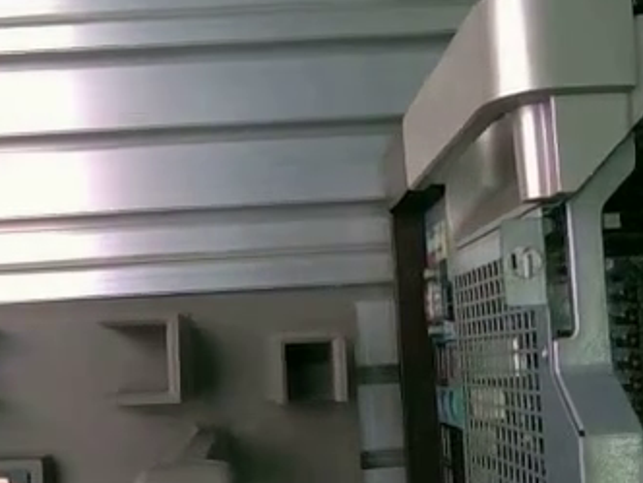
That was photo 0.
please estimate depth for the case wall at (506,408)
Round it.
25 centimetres.
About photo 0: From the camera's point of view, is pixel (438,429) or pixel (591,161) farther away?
Pixel (438,429).
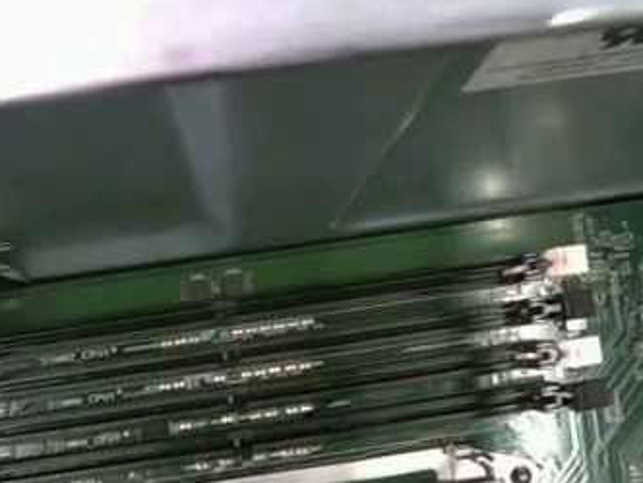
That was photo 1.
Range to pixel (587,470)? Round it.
19 centimetres.
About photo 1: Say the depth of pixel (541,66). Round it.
8 centimetres.
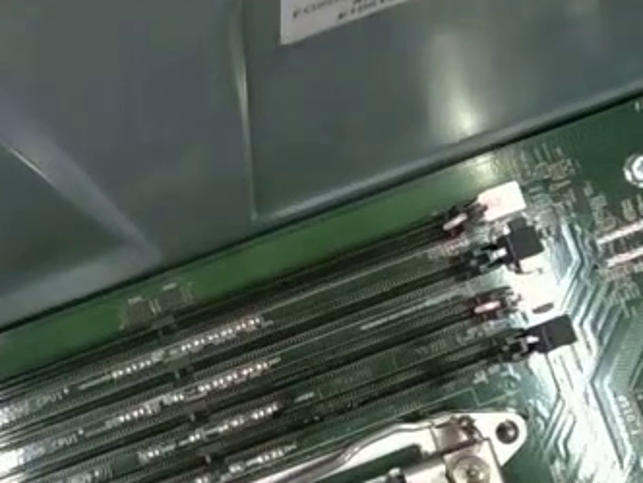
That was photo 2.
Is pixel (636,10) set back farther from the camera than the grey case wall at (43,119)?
Yes.
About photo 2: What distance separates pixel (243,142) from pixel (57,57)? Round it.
5 centimetres.
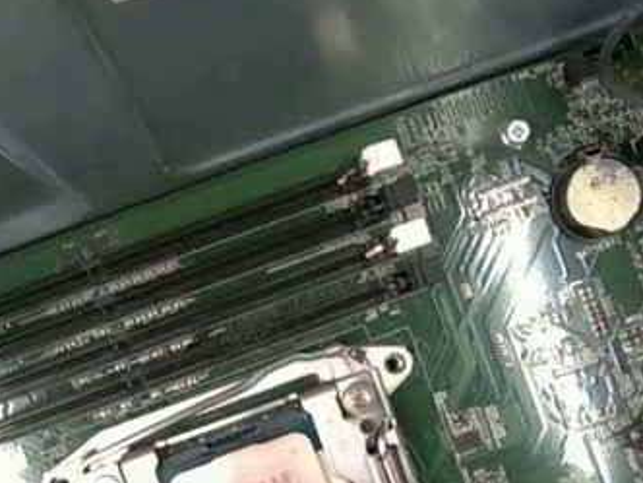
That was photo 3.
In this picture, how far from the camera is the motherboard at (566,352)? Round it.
21 centimetres.
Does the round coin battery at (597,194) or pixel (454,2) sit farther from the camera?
The round coin battery at (597,194).
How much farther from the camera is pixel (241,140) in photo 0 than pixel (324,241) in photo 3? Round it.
17 centimetres.
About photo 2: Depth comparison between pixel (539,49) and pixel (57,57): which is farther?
Pixel (539,49).
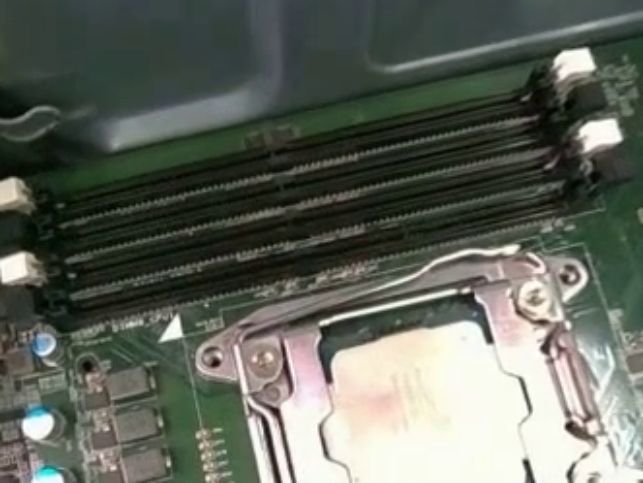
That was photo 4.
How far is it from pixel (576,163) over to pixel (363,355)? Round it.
7 centimetres.
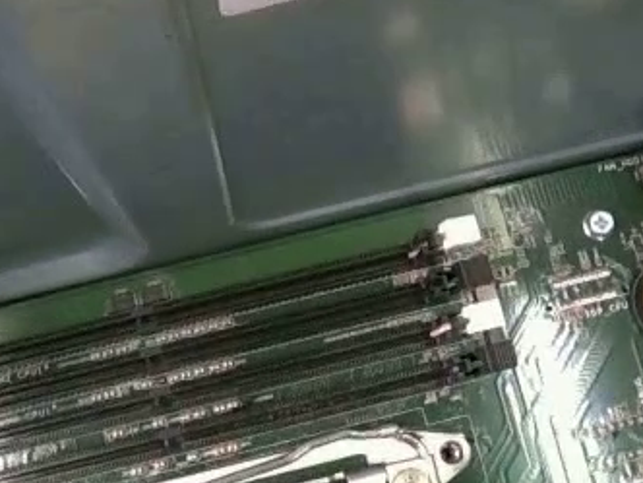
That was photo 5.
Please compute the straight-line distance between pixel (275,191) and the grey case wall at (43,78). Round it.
7 centimetres.
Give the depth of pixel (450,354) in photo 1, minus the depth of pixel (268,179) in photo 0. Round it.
-19 centimetres.
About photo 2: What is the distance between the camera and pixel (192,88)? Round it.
9 centimetres.
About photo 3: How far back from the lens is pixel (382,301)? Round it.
20 centimetres.
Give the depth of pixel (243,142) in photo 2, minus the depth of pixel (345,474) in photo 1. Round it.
-7 centimetres.
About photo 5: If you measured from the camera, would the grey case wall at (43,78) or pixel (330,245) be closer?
The grey case wall at (43,78).
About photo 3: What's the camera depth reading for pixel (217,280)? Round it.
20 centimetres.
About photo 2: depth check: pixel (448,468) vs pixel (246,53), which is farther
Pixel (448,468).
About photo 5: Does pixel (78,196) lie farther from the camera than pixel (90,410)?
No.
